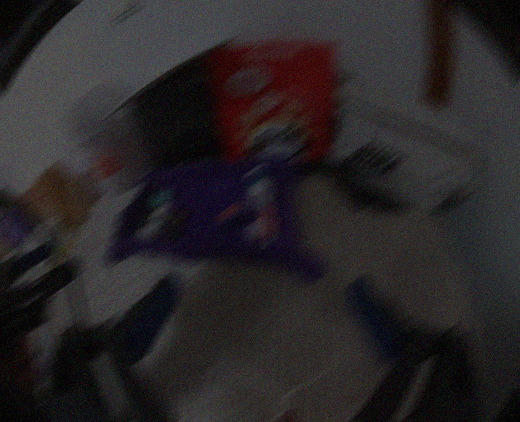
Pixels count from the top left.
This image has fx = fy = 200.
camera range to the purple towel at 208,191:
41 cm
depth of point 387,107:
26 cm
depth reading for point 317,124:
36 cm
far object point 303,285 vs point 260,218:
point 260,218
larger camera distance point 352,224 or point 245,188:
point 245,188
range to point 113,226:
38 cm
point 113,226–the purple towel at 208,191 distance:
26 cm
